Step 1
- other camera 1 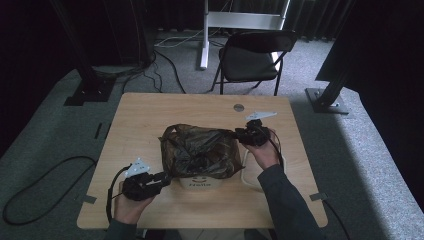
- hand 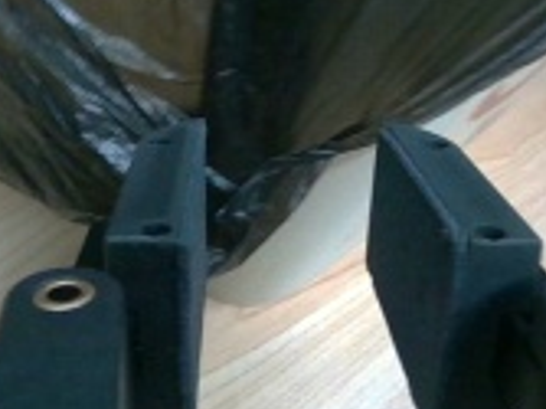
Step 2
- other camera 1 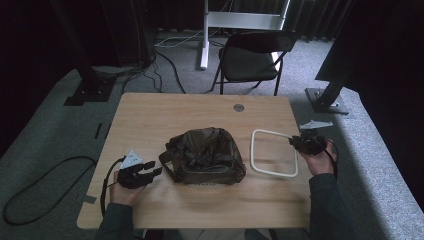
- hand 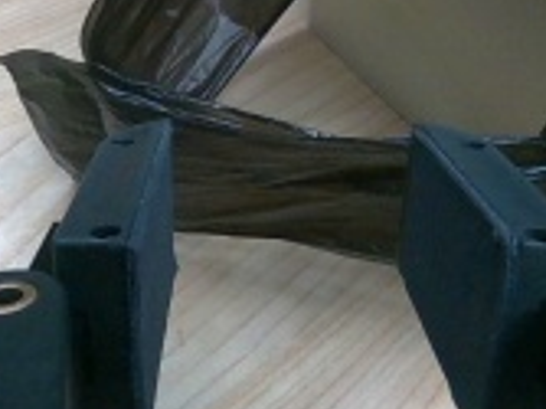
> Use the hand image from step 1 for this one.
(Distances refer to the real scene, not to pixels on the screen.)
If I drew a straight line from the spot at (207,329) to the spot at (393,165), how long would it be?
I get 12.2 centimetres.
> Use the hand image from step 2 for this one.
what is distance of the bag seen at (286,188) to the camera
It's about 12.6 centimetres away.
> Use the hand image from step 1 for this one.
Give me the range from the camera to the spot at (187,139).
The camera is 10.1 centimetres from the spot at (187,139).
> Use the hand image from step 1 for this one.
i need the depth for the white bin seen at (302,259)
It's about 20.8 centimetres away.
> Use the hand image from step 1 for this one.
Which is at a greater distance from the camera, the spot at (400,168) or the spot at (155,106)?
The spot at (155,106) is the farther one.
